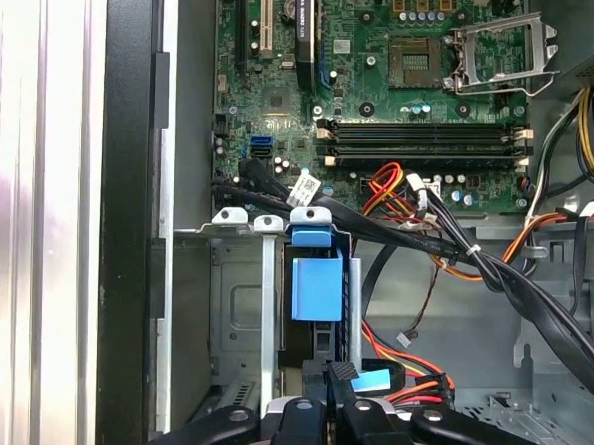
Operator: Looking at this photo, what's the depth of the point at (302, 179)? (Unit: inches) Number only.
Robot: 9.3
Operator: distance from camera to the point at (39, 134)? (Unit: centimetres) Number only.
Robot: 34.0
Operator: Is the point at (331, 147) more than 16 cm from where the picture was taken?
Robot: Yes.
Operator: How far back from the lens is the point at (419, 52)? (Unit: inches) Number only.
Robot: 12.3
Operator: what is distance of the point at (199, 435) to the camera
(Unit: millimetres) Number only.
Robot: 96
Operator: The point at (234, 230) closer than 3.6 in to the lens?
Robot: No.
